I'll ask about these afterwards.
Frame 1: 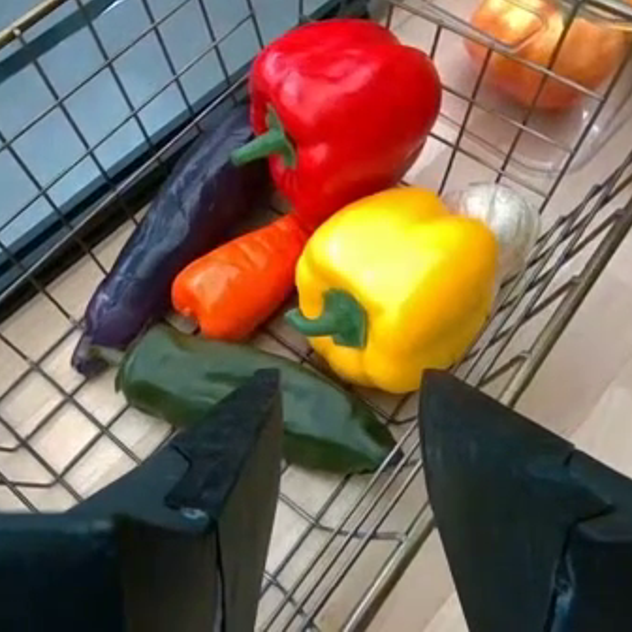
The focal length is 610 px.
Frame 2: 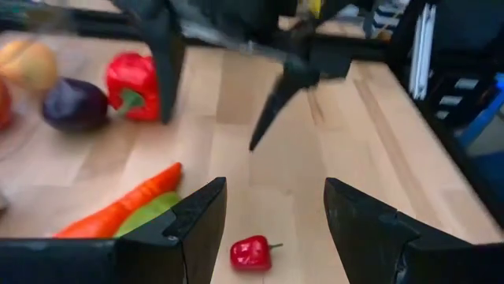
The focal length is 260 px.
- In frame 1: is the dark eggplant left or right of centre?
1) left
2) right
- 1) left
